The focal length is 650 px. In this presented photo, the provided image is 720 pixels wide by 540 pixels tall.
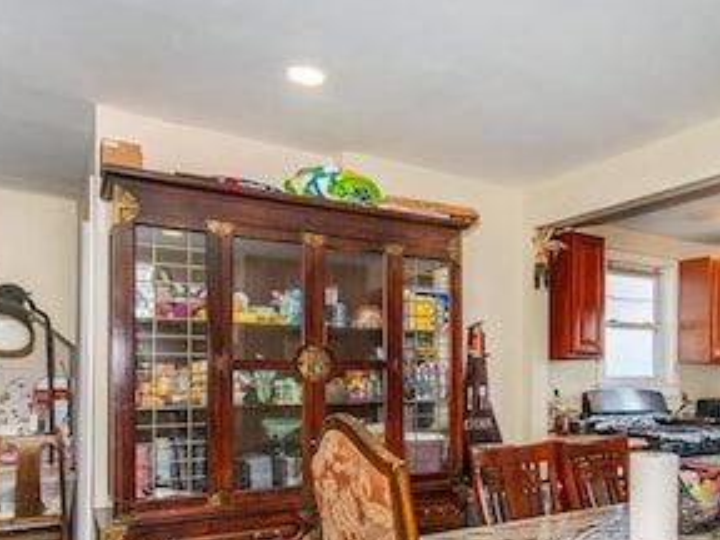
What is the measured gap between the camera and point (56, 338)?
202 inches

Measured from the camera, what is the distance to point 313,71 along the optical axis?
2.62 metres

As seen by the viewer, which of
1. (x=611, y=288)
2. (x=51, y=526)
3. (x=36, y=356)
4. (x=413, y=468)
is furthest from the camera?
(x=36, y=356)

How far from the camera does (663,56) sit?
2.26m

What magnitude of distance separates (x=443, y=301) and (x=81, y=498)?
1996 mm

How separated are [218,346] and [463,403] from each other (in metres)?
1.23

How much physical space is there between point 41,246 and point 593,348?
3.67m

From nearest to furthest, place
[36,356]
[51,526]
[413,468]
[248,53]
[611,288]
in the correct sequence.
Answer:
[248,53], [413,468], [51,526], [611,288], [36,356]

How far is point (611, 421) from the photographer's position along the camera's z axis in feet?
13.2

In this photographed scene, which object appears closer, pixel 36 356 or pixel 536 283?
pixel 536 283

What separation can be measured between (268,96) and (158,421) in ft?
4.51

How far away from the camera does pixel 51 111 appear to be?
3.26m

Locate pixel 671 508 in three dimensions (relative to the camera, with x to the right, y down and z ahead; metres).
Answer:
(0.88, 0.67, 1.64)

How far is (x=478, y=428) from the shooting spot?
3359 millimetres

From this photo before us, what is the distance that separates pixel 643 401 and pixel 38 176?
408cm

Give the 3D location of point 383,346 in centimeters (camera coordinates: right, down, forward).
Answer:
(13, 36, 301)

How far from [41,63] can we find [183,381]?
49.4 inches

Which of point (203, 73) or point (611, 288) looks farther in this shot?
point (611, 288)

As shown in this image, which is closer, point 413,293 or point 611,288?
point 413,293

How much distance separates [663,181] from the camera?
9.84ft

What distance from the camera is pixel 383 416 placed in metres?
2.98

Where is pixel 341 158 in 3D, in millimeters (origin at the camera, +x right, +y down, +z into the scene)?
(-54, -545, 3544)

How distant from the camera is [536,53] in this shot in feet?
7.68
